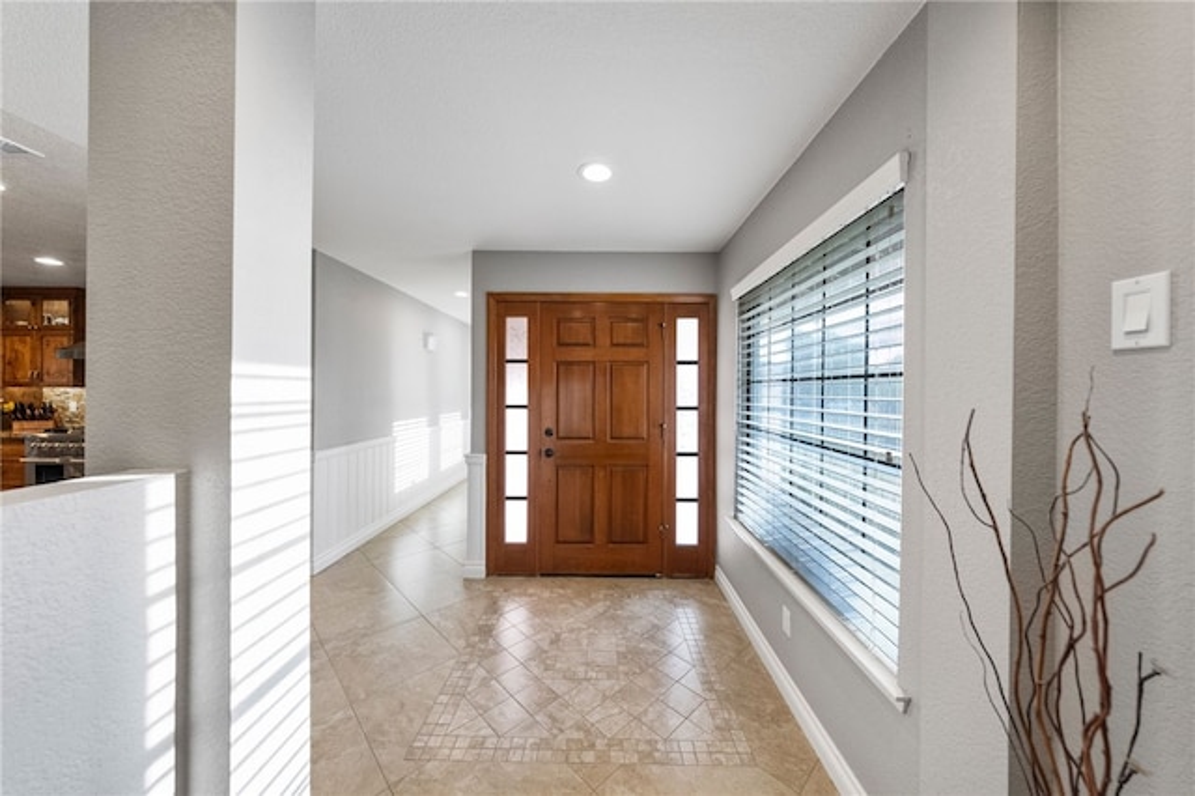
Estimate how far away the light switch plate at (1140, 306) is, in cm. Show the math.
Edges: (1142, 275), (1141, 349)
Physical span: about 12.8 cm
Apparent span = sqrt((1142 - 1141)^2 + (349 - 275)^2) = 74 px
Focal length: about 470 px
Depth = focal length * physical span / apparent span = 470 * 12.8 / 74 = 81.3 cm
